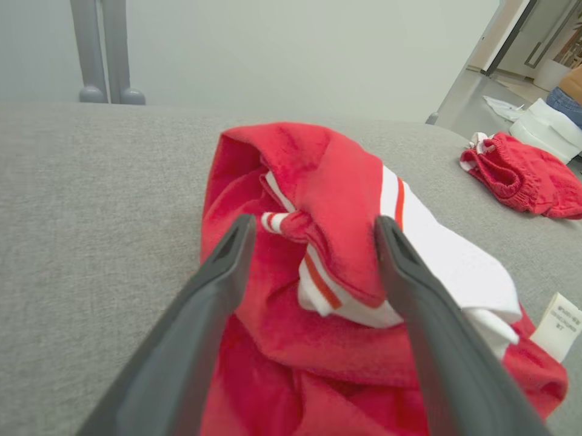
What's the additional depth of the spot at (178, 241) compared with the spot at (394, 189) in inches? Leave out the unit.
2.1
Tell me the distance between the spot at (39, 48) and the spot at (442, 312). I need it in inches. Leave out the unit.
26.6
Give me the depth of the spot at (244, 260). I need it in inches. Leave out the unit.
3.5
